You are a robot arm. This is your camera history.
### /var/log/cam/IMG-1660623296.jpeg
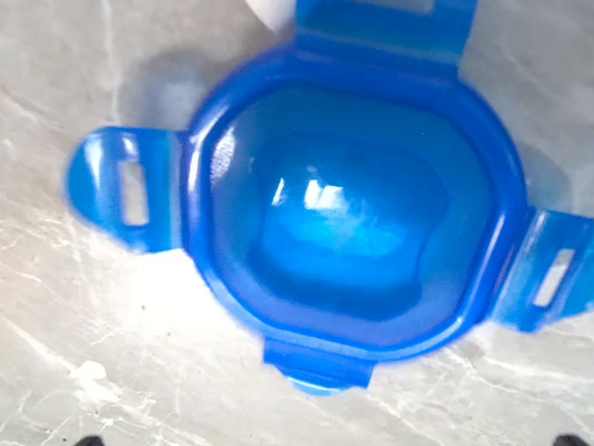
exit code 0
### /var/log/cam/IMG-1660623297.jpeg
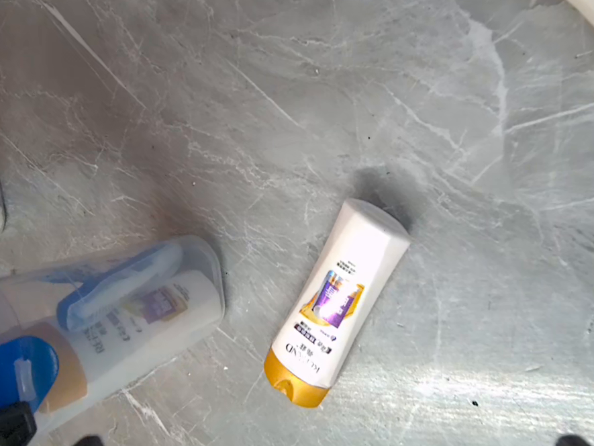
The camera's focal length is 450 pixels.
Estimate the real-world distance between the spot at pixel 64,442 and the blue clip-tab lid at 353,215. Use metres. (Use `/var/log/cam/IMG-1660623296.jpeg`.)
0.155 m
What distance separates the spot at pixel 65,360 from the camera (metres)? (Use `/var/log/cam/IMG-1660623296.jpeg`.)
0.169 m
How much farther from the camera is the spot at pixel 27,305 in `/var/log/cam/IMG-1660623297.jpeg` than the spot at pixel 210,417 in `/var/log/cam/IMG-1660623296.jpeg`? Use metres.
0.046 m
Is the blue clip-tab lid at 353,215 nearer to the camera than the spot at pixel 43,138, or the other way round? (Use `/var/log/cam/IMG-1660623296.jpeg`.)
the blue clip-tab lid at 353,215
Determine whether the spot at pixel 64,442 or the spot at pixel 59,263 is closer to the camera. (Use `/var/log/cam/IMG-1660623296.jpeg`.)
the spot at pixel 59,263
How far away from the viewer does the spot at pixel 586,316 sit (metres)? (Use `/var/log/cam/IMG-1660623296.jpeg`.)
0.128 m
